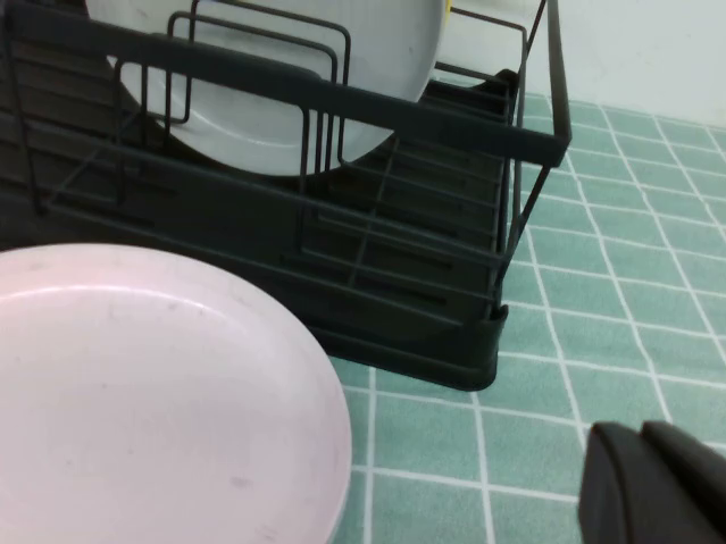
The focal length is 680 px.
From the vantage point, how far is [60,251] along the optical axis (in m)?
0.307

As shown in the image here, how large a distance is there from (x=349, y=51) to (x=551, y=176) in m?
0.188

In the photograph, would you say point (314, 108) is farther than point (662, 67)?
No

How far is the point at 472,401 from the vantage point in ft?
1.072

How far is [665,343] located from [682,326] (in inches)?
0.88

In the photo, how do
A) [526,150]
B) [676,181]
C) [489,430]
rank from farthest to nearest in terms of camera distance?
1. [676,181]
2. [489,430]
3. [526,150]

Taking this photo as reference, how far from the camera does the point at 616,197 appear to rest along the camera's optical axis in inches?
19.29

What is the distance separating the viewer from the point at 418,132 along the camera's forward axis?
0.256 m

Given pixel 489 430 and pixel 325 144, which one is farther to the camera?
pixel 325 144

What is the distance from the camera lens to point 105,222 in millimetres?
352

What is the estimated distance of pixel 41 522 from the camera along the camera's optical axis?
24.2 cm

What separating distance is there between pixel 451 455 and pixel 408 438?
0.020 metres

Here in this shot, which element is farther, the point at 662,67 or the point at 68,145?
the point at 662,67

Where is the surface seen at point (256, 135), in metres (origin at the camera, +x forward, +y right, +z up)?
(0.420, -0.065, 0.083)

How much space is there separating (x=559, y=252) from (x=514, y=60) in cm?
21.0

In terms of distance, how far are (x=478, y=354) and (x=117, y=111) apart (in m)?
0.235

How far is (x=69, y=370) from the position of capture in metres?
0.288

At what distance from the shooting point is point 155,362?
0.977ft

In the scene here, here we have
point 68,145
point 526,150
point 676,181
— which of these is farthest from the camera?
point 676,181

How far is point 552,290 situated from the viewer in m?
0.399

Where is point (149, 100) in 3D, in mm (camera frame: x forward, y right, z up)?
(412, -127, 102)

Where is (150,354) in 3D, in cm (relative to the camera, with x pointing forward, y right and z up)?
(30.0, -9.3, -3.6)

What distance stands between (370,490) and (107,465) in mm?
104
